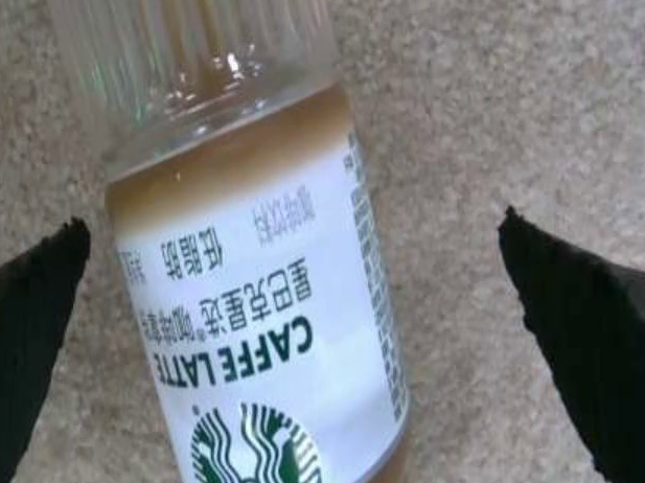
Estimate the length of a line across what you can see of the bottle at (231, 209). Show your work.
Actual size ≈ 4.6 cm
Endpoints: (115, 239), (363, 177)
Size in the image = √((363 - 115)² + (239 - 177)²) = 256 px
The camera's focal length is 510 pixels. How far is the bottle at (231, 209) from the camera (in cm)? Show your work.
Depth = focal length × actual size / size in the image = 510 × 4.6 / 256 = 9.2 cm
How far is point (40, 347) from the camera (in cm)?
10.1
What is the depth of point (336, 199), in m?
0.086
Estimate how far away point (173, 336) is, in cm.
8.8
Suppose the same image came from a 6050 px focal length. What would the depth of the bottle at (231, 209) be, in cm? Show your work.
Depth = focal length × actual size / size in the image = 6050 × 4.6 / 256 = 108.7 cm
